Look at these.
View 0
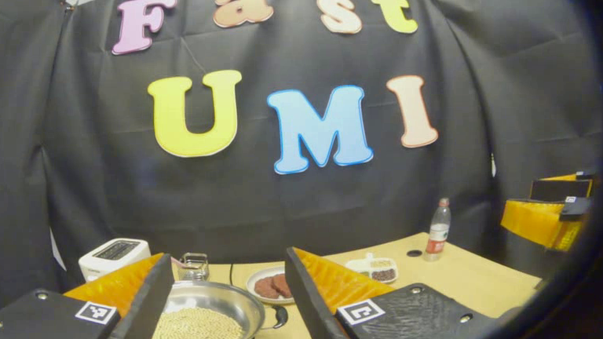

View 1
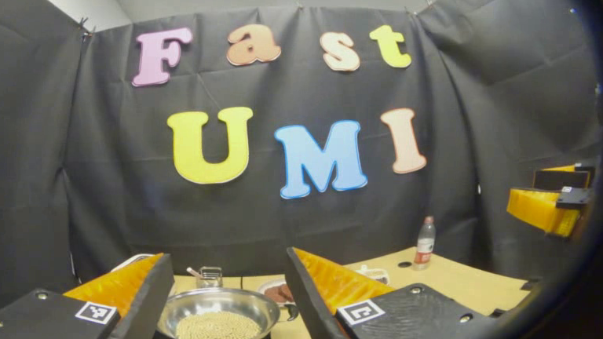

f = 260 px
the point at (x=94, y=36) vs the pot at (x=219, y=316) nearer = pot at (x=219, y=316)
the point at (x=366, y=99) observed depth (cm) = 113.4
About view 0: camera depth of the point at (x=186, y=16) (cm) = 80.6
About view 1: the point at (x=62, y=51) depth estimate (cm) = 67.6
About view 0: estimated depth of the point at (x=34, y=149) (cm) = 56.1
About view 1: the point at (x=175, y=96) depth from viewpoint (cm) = 95.3
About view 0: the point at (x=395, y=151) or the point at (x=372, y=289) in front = point at (x=372, y=289)
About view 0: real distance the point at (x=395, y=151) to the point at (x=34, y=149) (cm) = 147.0
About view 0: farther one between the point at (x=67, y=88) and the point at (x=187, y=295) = point at (x=67, y=88)
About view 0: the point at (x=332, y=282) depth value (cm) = 11.5
